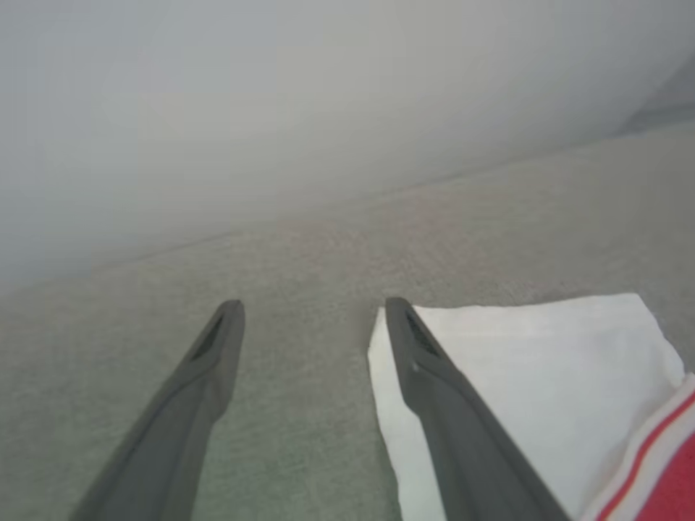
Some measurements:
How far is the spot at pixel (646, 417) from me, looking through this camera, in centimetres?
17.5 cm
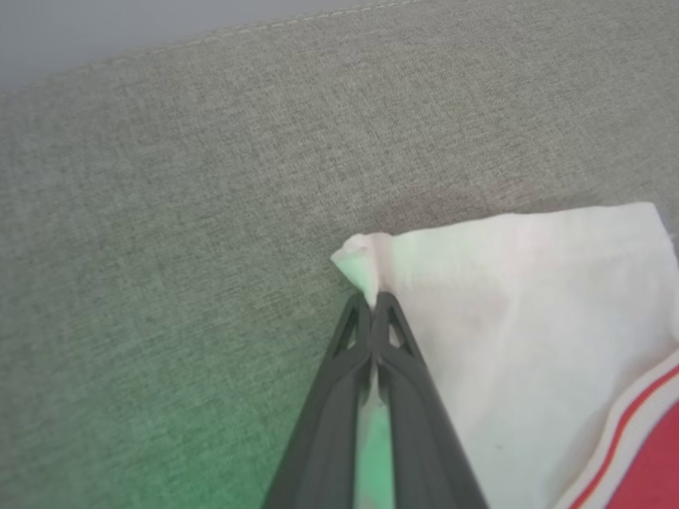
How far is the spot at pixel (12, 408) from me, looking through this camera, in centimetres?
8.9 cm
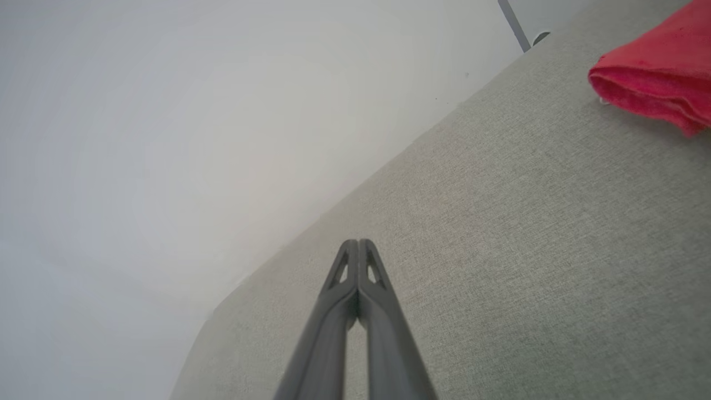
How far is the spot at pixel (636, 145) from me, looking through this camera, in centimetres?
16.4 cm
